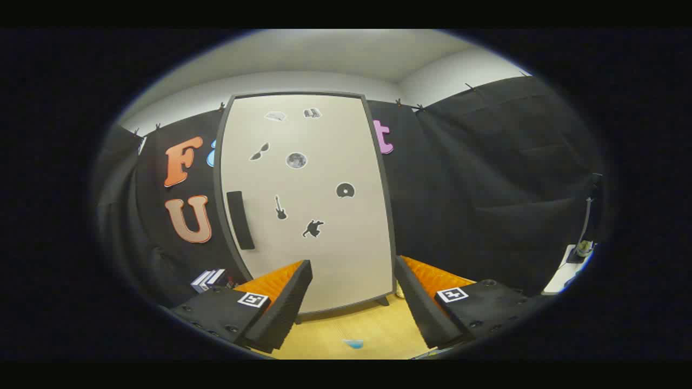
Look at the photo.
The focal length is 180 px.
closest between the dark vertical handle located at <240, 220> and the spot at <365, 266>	the dark vertical handle located at <240, 220>
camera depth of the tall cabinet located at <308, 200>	367mm
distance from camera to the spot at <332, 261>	383mm
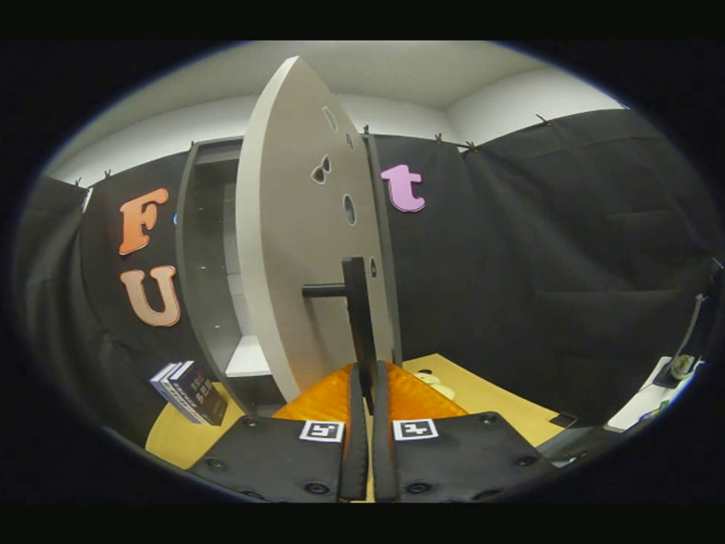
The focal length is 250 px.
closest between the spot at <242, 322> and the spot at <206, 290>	the spot at <206, 290>
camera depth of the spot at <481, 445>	48mm
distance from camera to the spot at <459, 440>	53mm
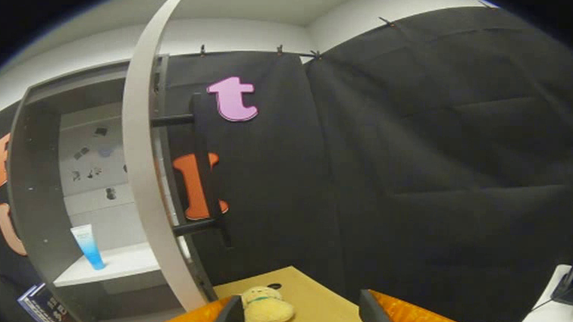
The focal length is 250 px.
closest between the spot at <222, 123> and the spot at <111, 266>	the spot at <111, 266>
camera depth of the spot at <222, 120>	1245mm
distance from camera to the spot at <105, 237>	619mm
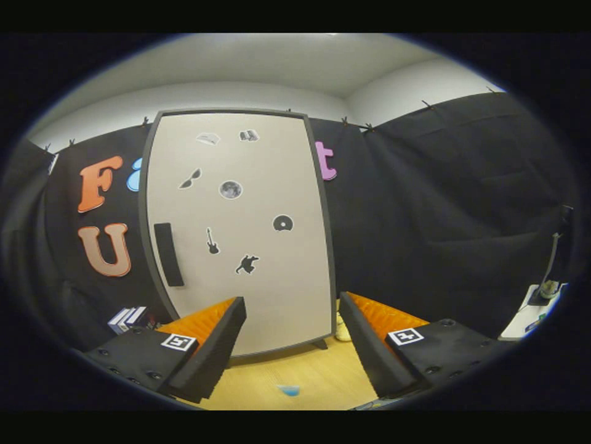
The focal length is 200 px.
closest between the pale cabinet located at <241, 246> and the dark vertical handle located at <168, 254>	the dark vertical handle
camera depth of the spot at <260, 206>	406mm
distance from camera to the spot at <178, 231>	328mm
